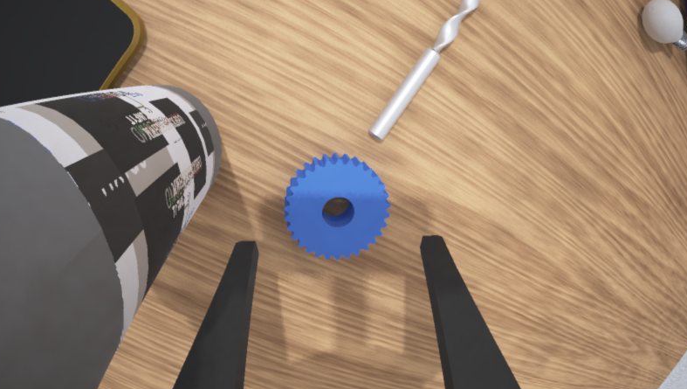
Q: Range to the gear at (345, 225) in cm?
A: Relative to the camera, the gear at (345, 225) sits at a depth of 14.3 centimeters.
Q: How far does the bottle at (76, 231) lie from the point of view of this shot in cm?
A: From the viewpoint of this photo, the bottle at (76, 231) is 3.9 centimeters away.
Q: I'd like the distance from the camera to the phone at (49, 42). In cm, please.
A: The range from the camera to the phone at (49, 42) is 10.5 centimeters.
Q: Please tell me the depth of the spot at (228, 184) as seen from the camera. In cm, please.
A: From the viewpoint of this photo, the spot at (228, 184) is 14.3 centimeters away.
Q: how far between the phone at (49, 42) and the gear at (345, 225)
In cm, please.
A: The distance of the phone at (49, 42) from the gear at (345, 225) is about 14.3 centimeters.
